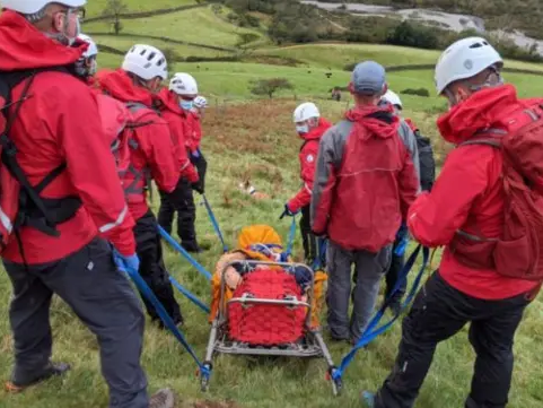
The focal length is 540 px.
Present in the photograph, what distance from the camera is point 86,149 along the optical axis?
3.45 meters

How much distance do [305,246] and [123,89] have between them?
481cm

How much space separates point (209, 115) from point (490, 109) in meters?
29.4

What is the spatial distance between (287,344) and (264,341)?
27cm

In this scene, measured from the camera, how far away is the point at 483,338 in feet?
14.6

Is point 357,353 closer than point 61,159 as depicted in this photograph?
No

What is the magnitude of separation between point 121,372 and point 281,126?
26.5 m

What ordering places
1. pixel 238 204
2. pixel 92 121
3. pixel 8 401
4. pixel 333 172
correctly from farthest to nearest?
pixel 238 204 > pixel 333 172 > pixel 8 401 > pixel 92 121

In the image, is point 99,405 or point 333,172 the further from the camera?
point 333,172

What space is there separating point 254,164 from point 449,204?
16367 millimetres

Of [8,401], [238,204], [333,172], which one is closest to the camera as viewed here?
[8,401]

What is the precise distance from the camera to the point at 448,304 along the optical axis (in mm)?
4188

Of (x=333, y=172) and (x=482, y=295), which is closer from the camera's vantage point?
(x=482, y=295)

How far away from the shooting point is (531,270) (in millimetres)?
3765

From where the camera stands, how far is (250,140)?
25.3 m

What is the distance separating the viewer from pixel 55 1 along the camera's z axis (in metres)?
3.42

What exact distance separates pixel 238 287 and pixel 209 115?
2709 centimetres

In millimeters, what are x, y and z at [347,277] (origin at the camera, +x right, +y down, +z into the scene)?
(898, 870, 6414)

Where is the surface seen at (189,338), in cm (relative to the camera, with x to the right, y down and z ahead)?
(-96, 156, 641)

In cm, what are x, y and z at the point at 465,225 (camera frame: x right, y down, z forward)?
(145, 16, 400)

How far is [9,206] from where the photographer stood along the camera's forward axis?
11.6 feet

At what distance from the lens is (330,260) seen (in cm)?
647

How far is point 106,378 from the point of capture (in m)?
4.04
